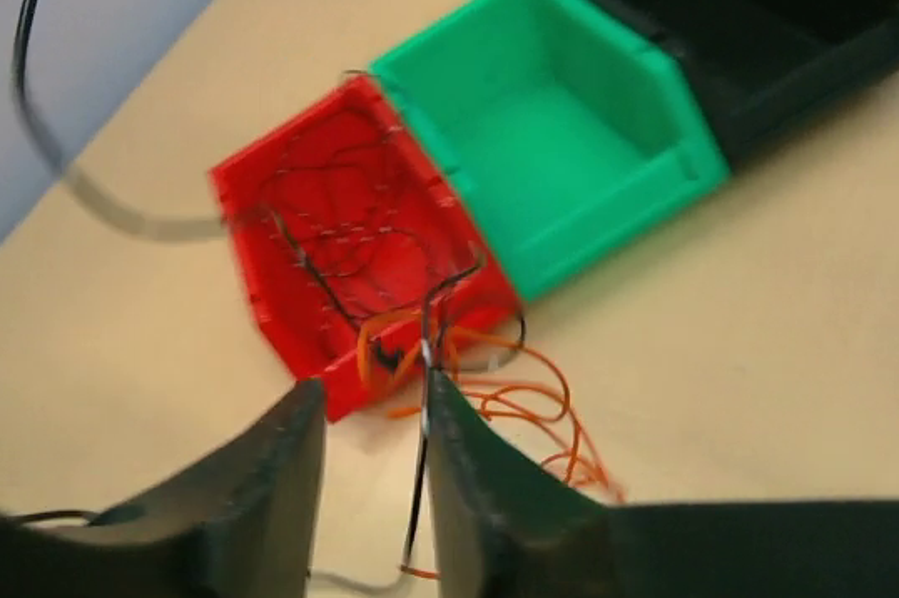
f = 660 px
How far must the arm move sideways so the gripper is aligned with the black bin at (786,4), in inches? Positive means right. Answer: 9.2
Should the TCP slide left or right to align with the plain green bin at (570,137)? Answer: right
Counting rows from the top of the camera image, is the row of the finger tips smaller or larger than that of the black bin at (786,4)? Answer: larger
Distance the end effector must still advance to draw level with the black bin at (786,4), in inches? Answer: 11.8
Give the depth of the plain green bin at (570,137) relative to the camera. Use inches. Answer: 16.3
